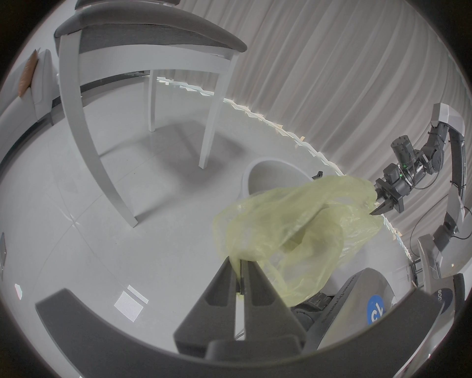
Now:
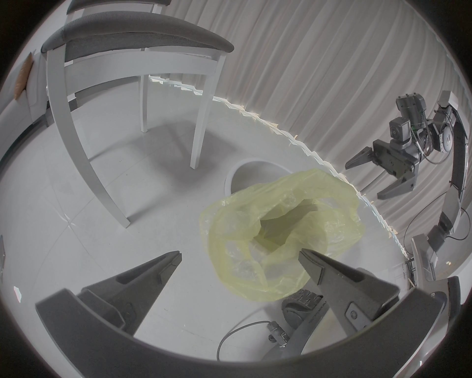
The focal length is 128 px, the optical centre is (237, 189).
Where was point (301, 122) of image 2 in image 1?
[307, 123]
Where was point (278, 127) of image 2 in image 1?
[284, 128]
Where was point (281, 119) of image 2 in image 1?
[287, 121]
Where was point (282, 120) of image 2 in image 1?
[288, 122]
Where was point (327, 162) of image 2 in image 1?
[332, 162]
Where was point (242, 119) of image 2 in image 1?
[248, 120]
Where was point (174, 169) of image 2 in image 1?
[182, 169]
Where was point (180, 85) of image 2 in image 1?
[185, 86]
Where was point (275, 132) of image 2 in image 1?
[281, 133]
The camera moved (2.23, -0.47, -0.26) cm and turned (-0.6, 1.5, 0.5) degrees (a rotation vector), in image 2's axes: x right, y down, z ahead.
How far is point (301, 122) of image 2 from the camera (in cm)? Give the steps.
Match in image 1: (307, 123)
Lens distortion: too large to triangulate
Depth ≈ 106.5 cm
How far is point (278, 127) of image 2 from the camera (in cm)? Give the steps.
Match in image 1: (284, 128)
Lens distortion: too large to triangulate
Depth ≈ 115.5 cm
